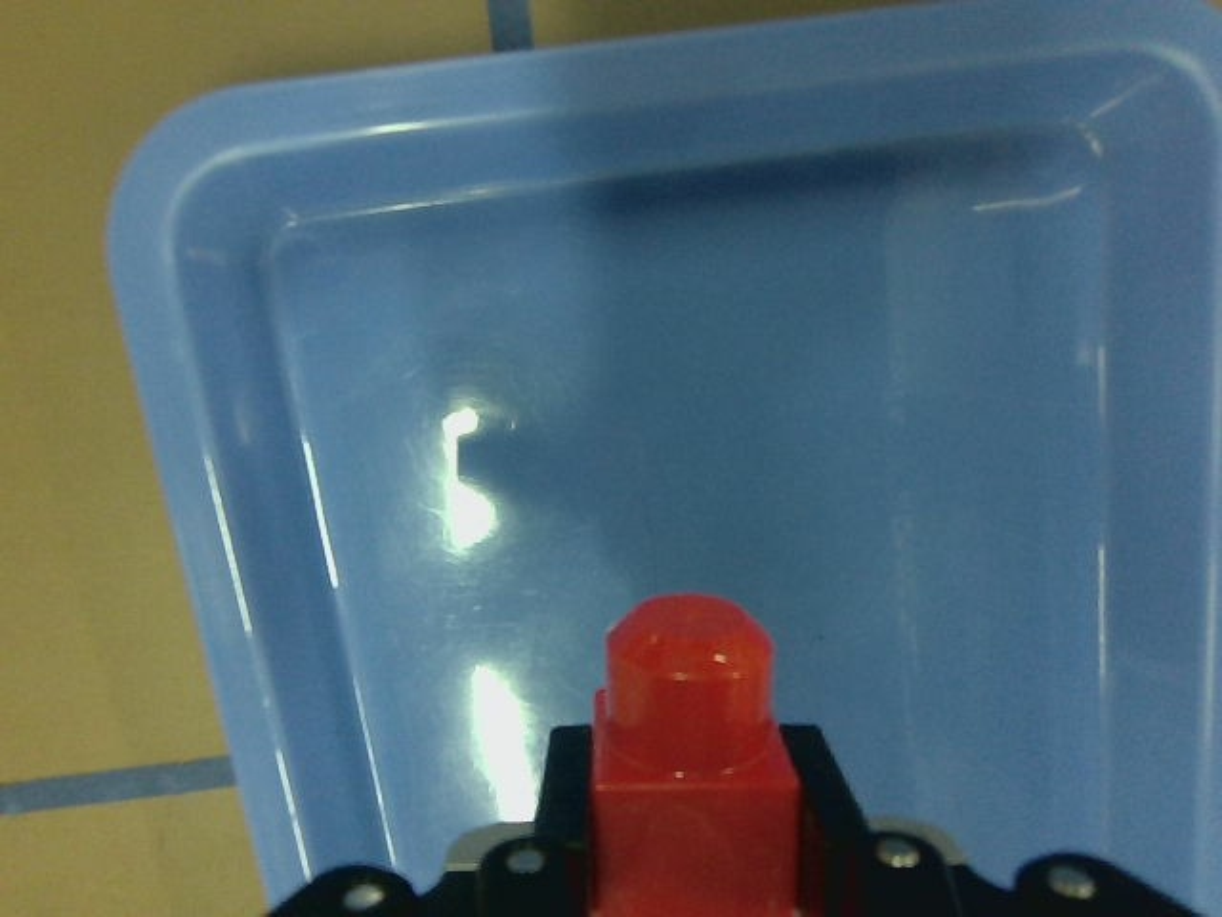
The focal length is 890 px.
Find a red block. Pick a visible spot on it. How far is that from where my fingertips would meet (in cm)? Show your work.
Where the fingertips would meet: pixel (684, 779), depth ~ 16.0 cm
Red block: pixel (697, 803), depth ~ 13.2 cm
Forward = object depth - fingertip depth = 13.2 - 16.0 = -2.8 cm
Right of the fingertips ~ 0.0 cm
Down from the fingertips ~ -0.7 cm
Straight-line distance = sqrt(forward**2 + right**2 + down**2) = sqrt((-2.8)**2 + 0.0**2 + (-0.7)**2) = 2.9 cm
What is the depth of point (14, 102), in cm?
21.1
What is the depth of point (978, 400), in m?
0.241
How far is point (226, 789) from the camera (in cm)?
25.1
